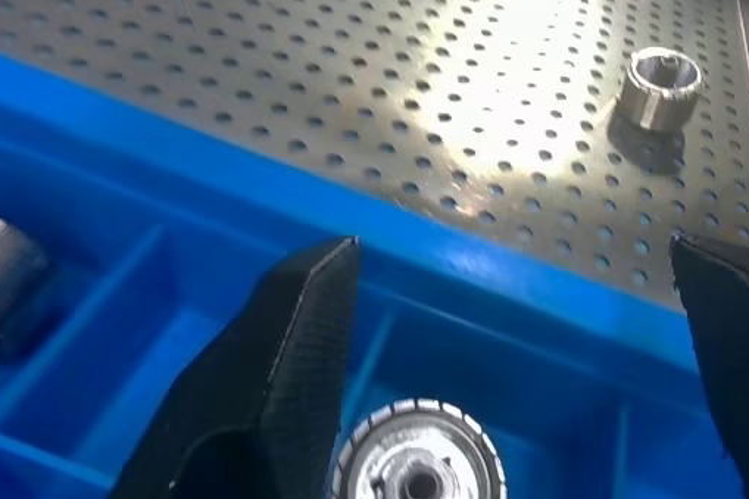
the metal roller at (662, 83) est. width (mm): 36
